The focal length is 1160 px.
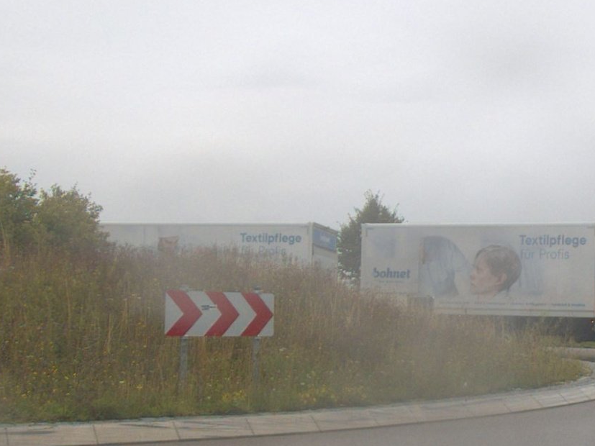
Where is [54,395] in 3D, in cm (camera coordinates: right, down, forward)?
(-260, 177, 1288)

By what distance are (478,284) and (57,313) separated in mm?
20891

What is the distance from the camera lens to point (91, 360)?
13.6 meters

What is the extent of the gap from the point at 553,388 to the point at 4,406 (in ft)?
25.5

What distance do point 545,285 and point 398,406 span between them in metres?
19.2

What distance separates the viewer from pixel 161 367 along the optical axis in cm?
1362

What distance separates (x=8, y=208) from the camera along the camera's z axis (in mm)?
20695

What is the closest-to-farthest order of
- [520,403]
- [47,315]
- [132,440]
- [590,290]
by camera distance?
1. [132,440]
2. [520,403]
3. [47,315]
4. [590,290]

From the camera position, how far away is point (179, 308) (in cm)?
1355

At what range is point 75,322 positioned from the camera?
13.7 metres

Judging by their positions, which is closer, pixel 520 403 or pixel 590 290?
pixel 520 403

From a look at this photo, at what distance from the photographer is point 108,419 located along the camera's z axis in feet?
38.8

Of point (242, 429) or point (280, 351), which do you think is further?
point (280, 351)

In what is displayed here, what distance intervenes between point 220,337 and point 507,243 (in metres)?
20.0

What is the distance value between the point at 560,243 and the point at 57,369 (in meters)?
20.9

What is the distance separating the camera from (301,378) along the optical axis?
45.8 ft

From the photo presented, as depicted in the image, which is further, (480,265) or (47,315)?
(480,265)

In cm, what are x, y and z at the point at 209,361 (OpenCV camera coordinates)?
(-102, 155, 1385)

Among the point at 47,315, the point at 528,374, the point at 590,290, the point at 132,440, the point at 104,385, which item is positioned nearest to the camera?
the point at 132,440

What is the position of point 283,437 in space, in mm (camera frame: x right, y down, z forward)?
(-143, 2047, 11720)

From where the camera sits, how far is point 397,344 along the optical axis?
1703 centimetres

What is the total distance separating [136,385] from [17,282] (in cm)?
425

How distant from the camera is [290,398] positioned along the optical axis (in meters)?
13.5
